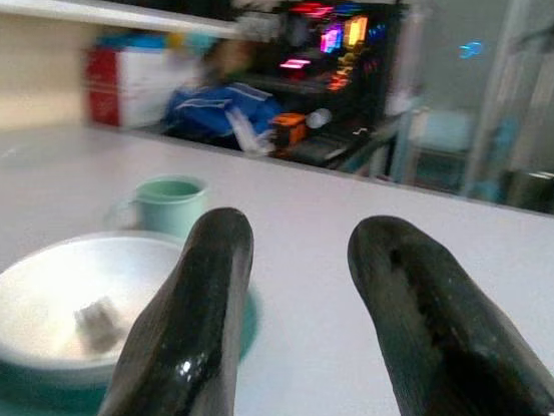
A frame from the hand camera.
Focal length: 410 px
The distance from the camera to the surface at x=365, y=231 is 95 millimeters.
The distance from the camera to the surface at x=345, y=164 is 917 millimeters.
The distance from the camera to the surface at x=269, y=382 is 288 millimeters.
The distance from the camera to the surface at x=135, y=98 is 1068 millimeters.
The distance from the camera to the surface at x=121, y=103 is 1050 millimeters.
